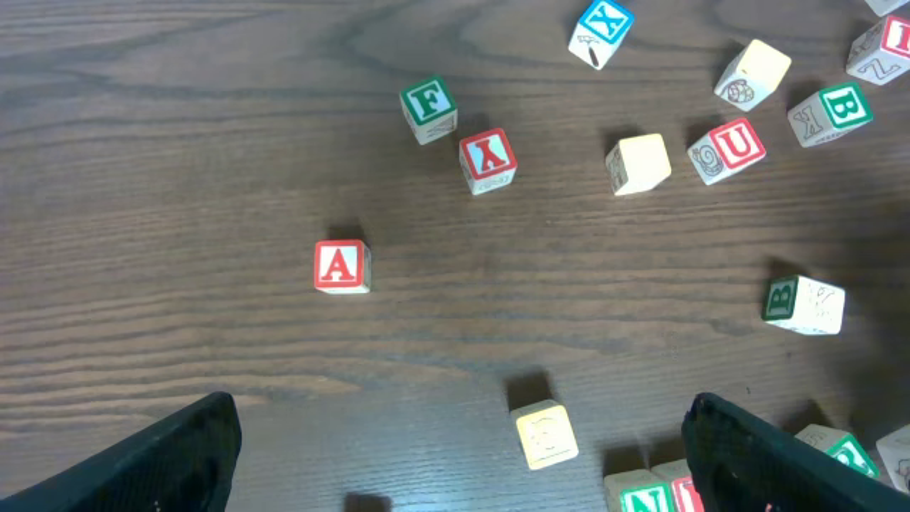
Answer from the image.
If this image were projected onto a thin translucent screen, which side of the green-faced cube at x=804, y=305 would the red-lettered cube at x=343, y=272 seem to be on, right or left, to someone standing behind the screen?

right

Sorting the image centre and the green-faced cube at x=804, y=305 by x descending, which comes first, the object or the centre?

the object

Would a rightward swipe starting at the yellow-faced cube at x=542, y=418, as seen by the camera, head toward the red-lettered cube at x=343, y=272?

no

